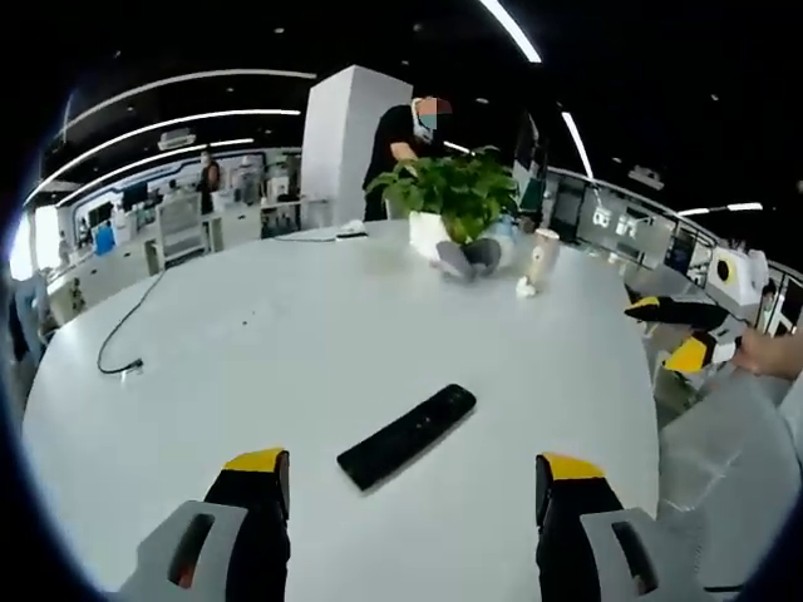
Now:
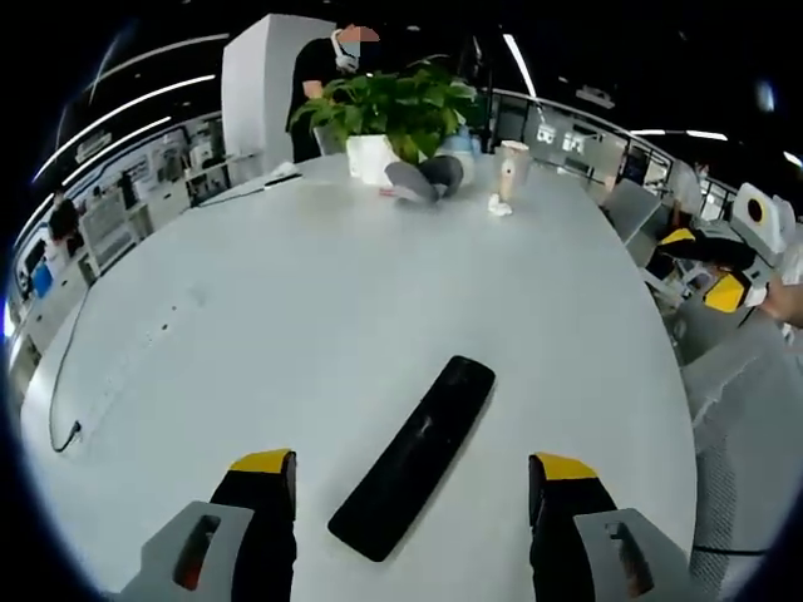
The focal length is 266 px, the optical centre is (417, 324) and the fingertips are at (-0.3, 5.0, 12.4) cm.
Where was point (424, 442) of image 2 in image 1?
[417, 428]
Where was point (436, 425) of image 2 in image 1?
[431, 422]
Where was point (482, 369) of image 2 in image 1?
[469, 395]
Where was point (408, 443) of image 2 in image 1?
[405, 428]
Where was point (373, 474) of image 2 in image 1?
[377, 439]
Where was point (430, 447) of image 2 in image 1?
[421, 433]
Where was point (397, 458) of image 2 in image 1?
[394, 434]
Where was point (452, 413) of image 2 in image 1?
[440, 416]
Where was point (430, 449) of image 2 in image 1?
[420, 434]
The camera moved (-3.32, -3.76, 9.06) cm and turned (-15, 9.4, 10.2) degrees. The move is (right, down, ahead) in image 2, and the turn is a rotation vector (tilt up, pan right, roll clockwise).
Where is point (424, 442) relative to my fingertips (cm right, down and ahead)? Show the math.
In image 1: (417, 428)
Lens distortion: small
With the camera's turn undone = (417, 428) rotated by (15, -9.4, -10.2) degrees = (386, 357)
Shift in y = 357 − 442 = -85 px
Pixels from centre = 357 − 324 = 33 px
Depth = (focal length × move down − pixels from centre × move ahead) / shift = (266 × (-3.76) − 33 × 9.06) / (-85) = (-1000.16 − 298.98) / (-85) = -1299.14 / (-85) = 15.3 cm
Right of the camera ≈ 0.5 cm
Down from the camera ≈ 7.3 cm
Offset = (right, down, depth) − fingertips = (0.5, 7.3, 15.3) − (-0.3, 5.0, 12.4) = (0.8, 2.3, 2.9) cm
Between the fingers? no
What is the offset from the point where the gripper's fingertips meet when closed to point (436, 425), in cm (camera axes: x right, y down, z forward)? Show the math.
In image 1: (431, 422)
Lens distortion: small
With the camera's turn undone = (431, 422) rotated by (15, -9.4, -10.2) degrees = (398, 349)
Shift in y = 349 − 425 = -76 px
Pixels from centre = 349 − 324 = 25 px
Depth = (focal length × move down − pixels from centre × move ahead) / shift = (266 × (-3.76) − 25 × 9.06) / (-76) = (-1000.16 − 226.5) / (-76) = -1226.66 / (-76) = 16.1 cm
Right of the camera ≈ 1.2 cm
Down from the camera ≈ 6.5 cm
Offset = (right, down, depth) − fingertips = (1.2, 6.5, 16.1) − (-0.3, 5.0, 12.4) = (1.5, 1.5, 3.7) cm
Between the fingers? no
